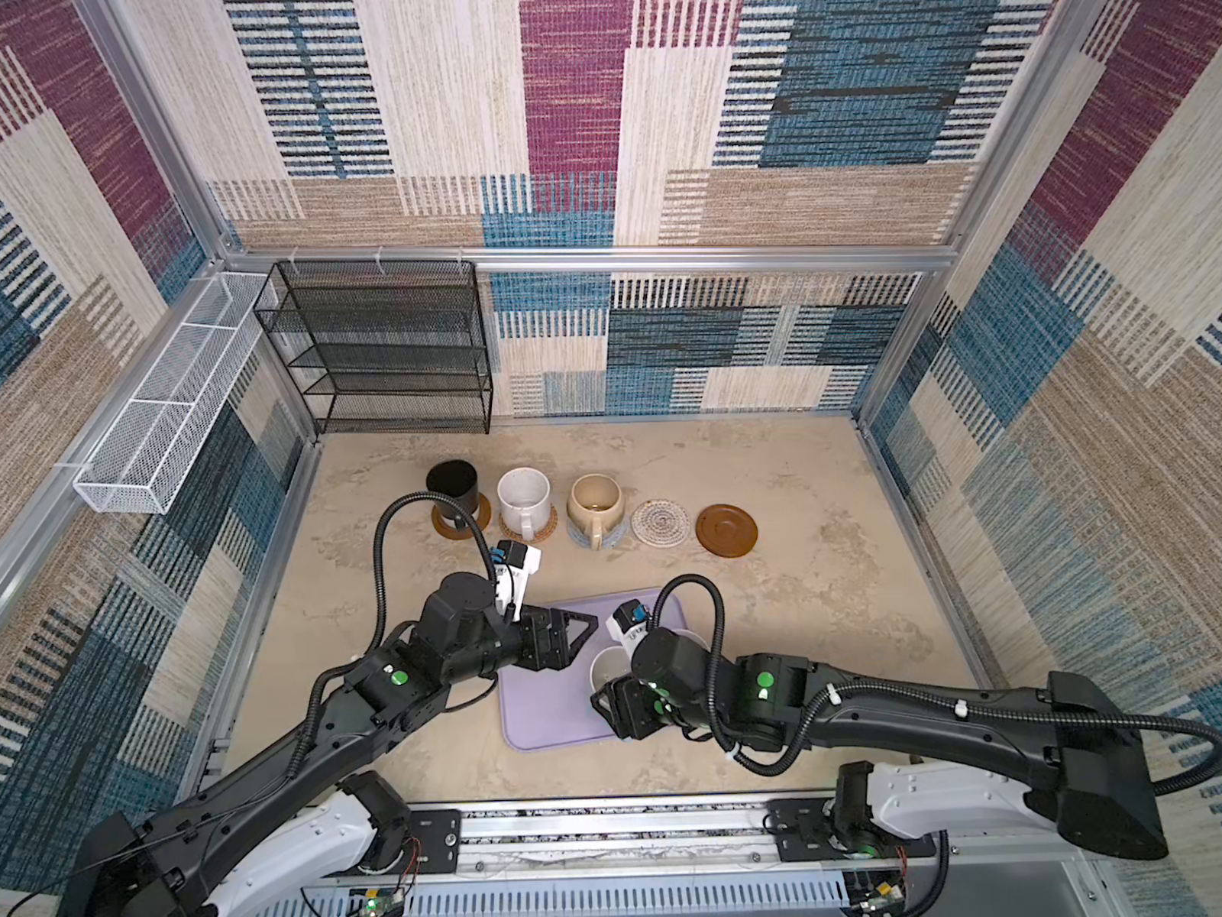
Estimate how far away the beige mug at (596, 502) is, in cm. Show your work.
Actual span ≈ 10.8 cm
Edges: (579, 476), (613, 527)
Span in the image = √((613 - 579)² + (527 - 476)²) = 61 px
Focal length ≈ 580 px
Depth = focal length × actual span / span in the image = 580 × 10.8 / 61 = 102.7 cm
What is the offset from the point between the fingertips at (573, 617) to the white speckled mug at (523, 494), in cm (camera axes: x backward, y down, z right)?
-28.8, -15.0, -8.6
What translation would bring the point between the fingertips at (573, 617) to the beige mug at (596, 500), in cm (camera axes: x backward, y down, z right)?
-28.5, -14.1, 4.4
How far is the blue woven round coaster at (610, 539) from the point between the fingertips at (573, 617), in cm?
30.2
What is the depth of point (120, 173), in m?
0.748
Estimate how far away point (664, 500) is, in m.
1.083
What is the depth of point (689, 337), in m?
1.123
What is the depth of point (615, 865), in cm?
74.0
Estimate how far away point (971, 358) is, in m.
0.940
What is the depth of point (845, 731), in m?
0.508
